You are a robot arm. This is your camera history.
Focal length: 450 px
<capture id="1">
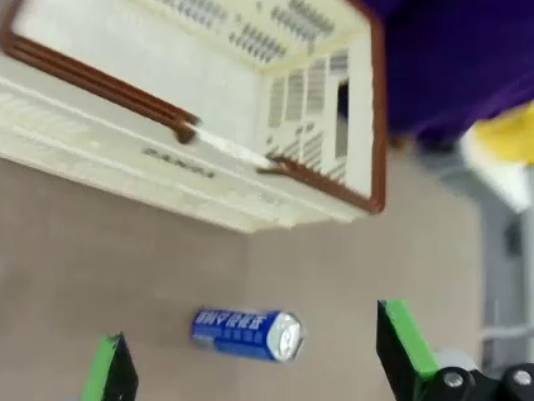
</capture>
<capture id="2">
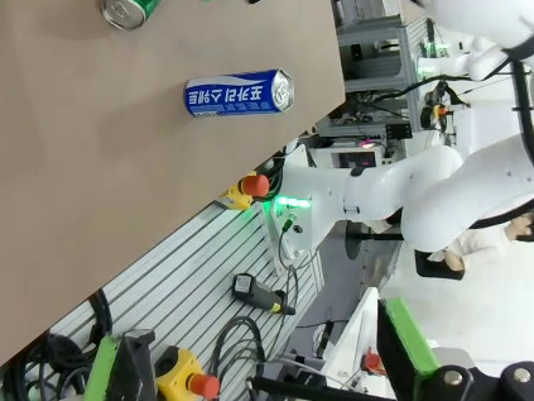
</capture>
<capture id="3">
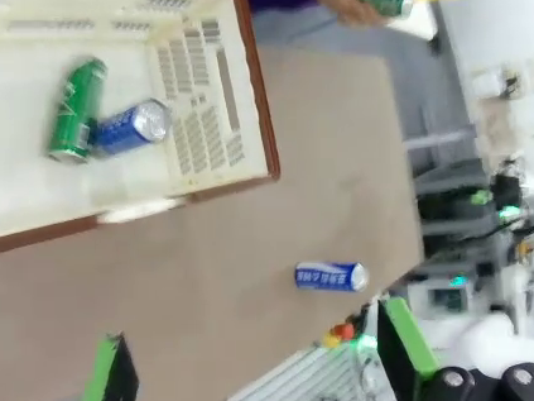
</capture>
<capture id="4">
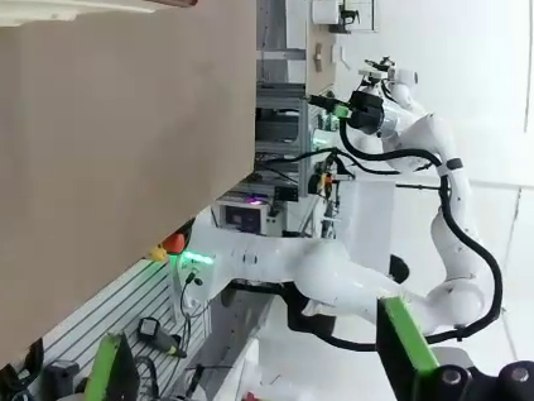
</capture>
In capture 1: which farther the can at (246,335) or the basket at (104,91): the can
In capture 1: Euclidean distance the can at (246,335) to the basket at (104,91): 0.276m
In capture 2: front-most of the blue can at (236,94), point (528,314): the blue can at (236,94)
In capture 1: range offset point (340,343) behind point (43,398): 0.298m
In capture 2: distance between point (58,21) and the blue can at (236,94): 0.222m
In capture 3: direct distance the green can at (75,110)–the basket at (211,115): 0.179m
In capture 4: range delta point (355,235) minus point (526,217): -1.120m
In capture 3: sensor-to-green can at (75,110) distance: 0.514m
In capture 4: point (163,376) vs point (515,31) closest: point (163,376)
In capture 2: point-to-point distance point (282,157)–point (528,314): 3.073m
